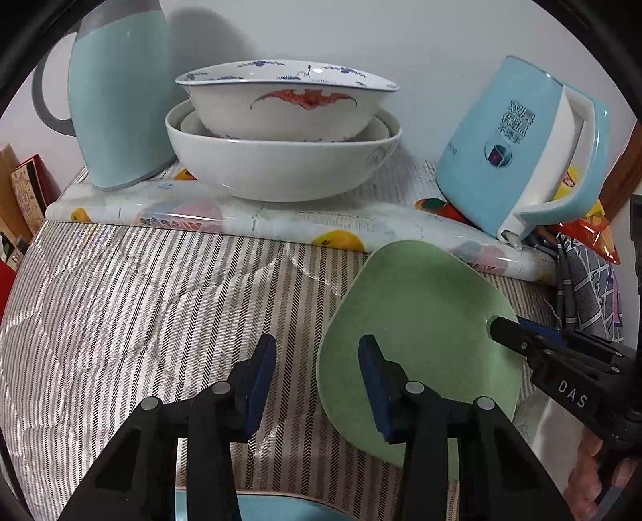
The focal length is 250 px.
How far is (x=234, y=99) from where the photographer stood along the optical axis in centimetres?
10.7

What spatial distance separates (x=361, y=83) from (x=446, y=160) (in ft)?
0.409

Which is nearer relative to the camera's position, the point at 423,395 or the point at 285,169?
the point at 423,395

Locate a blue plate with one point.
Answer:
[257,507]

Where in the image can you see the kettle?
(518,148)

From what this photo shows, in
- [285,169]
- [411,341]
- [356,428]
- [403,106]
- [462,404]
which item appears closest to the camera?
[462,404]

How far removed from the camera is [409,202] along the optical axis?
0.231m

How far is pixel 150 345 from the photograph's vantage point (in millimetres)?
129

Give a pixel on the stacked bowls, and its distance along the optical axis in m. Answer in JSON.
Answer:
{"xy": [281, 160], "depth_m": 0.121}

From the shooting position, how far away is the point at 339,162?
0.427ft

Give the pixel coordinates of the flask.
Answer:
(116, 100)

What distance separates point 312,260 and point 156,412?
0.139 m

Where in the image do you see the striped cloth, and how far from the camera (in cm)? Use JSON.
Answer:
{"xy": [120, 321], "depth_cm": 13.0}

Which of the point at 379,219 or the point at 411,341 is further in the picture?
the point at 379,219

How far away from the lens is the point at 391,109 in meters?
0.249

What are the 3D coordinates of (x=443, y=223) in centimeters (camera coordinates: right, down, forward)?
(11.0, -4.8, 19.1)

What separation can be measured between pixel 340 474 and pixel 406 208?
21.0cm

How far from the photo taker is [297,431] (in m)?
0.119

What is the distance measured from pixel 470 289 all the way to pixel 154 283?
23.0cm

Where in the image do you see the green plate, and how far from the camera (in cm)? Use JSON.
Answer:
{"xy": [421, 333], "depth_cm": 15.3}

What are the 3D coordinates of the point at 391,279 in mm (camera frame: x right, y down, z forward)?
(48, 0, 157)

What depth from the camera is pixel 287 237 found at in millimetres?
171

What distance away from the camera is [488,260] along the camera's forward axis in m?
0.178
